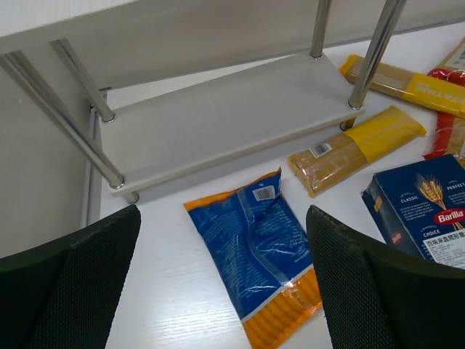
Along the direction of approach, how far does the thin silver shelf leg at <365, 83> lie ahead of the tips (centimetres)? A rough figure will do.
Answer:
around 35 centimetres
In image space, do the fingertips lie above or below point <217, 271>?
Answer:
above
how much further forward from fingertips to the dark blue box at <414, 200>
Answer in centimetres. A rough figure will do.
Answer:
around 17 centimetres
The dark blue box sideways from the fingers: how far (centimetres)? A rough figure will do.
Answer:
right 28 centimetres
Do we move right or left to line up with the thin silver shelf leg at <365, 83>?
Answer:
right
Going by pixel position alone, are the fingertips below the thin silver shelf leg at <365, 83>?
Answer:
yes
